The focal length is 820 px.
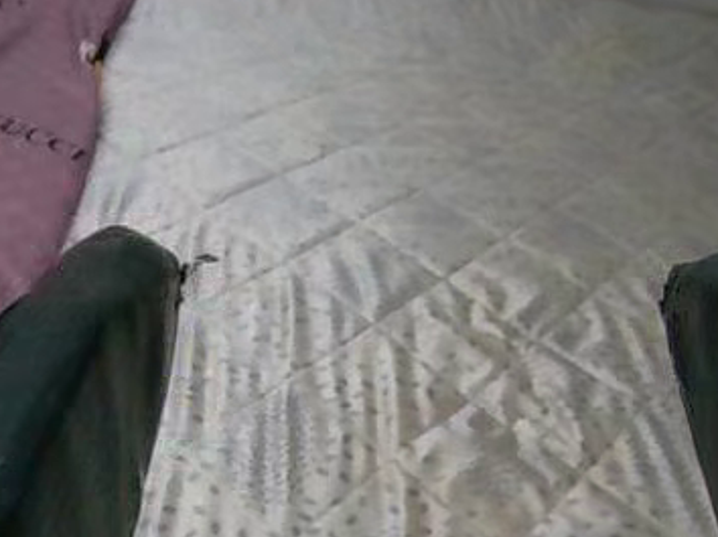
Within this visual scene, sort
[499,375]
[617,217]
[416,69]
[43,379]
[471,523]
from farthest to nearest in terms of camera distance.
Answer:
1. [416,69]
2. [617,217]
3. [499,375]
4. [471,523]
5. [43,379]

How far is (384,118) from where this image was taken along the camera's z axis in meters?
0.908

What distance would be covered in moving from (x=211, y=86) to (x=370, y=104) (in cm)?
17.7

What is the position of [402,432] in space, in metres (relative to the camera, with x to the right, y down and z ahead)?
(0.031, 0.113, 0.572)

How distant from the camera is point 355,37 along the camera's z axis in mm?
1059

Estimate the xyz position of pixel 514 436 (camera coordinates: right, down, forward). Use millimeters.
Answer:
(110, 119, 589)

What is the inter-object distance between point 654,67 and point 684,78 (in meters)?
0.045

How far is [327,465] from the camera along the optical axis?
0.540 meters

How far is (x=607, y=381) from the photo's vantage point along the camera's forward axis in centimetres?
65.2

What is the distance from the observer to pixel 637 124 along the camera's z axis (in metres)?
1.022

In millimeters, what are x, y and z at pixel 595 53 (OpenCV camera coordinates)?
(343, -312, 1181)

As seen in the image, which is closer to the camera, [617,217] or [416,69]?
[617,217]

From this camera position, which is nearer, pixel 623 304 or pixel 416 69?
pixel 623 304

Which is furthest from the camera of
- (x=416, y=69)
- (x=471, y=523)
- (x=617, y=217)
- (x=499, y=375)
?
(x=416, y=69)

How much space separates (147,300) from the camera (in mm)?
87

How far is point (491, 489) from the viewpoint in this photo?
55.1 centimetres

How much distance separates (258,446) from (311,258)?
0.662 feet

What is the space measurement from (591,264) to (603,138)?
265 mm

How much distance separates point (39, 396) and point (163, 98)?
829 mm

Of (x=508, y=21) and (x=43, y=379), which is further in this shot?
(x=508, y=21)

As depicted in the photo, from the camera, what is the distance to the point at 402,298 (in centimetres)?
68.1

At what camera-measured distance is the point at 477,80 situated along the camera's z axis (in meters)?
1.034

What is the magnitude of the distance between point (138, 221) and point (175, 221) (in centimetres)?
3.0
